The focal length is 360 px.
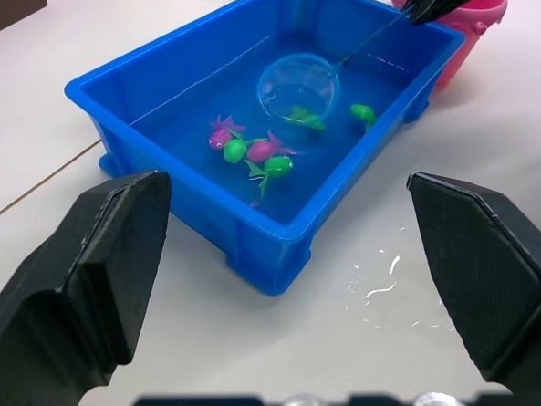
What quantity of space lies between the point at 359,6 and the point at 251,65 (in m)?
0.121

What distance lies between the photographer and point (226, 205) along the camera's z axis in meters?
0.187

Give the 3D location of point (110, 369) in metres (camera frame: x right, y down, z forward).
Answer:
(-0.031, 0.032, 0.068)

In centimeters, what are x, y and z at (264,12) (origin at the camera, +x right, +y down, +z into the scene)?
(-0.6, -19.1, 35.2)

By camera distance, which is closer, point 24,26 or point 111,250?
point 111,250

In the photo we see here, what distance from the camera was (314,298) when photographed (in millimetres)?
249

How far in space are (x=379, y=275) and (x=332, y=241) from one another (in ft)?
0.139

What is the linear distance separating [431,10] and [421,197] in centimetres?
27.8

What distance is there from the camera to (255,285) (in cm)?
23.8

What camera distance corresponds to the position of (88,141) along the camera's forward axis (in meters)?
0.306

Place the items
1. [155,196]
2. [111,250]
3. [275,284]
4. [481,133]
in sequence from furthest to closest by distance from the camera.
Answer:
[481,133]
[275,284]
[155,196]
[111,250]

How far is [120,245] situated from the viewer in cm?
6.4

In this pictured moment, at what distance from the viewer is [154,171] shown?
0.089m

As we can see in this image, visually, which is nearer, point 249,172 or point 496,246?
point 496,246

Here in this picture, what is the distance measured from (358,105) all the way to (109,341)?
0.312 m

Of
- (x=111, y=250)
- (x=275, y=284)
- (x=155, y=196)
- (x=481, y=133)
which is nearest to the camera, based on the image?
(x=111, y=250)

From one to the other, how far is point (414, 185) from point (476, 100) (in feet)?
1.190

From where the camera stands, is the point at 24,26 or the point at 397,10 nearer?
the point at 397,10

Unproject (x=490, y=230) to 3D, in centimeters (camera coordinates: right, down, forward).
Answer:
(4.1, 0.5, 6.6)

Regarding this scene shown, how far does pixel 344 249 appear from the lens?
0.889 ft

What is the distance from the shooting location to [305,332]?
0.770 feet

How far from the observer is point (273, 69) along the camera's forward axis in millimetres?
337

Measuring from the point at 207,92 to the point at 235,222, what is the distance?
18.3 cm
